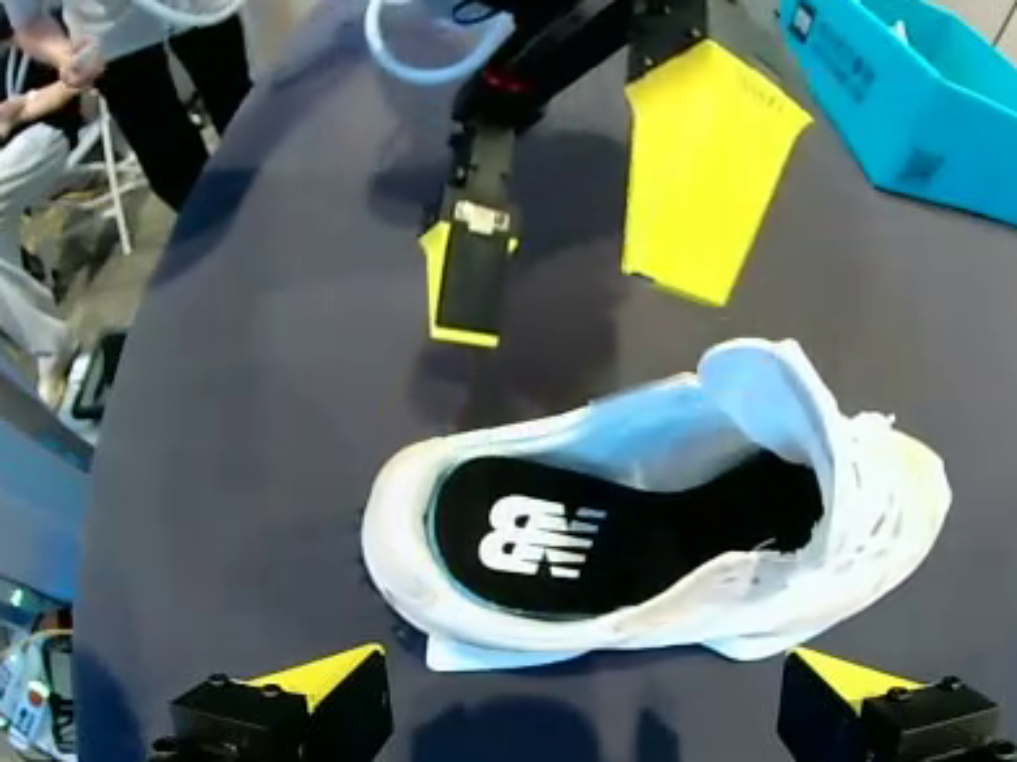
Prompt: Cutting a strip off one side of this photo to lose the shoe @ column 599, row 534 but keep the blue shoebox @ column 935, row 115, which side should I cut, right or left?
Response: Left.

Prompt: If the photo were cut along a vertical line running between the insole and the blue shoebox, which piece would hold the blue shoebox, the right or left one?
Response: Right.

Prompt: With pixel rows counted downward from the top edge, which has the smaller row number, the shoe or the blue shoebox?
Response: The blue shoebox.

